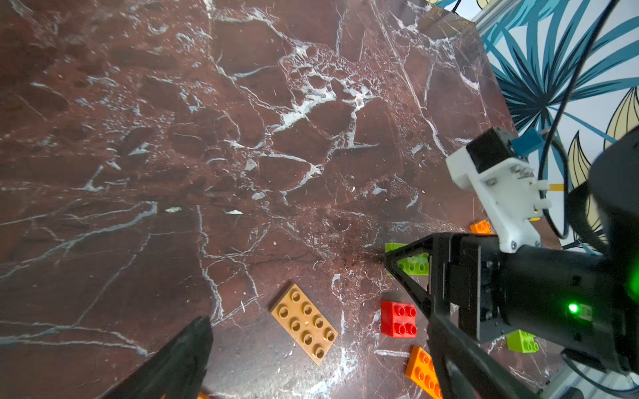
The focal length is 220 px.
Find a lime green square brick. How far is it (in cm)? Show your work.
Position in the image: (520, 341)
Edge pixels: (507, 341), (534, 341)
Apparent size = 534 - 507 = 27 px
True size ≈ 3.7 cm
Distance = focal length · true size / apparent size = 220 · 3.7 / 27 = 30.1 cm
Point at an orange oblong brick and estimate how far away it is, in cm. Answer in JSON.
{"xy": [420, 369], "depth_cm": 24.5}
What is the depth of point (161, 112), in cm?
20.9
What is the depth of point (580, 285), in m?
0.127
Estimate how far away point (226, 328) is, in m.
0.188
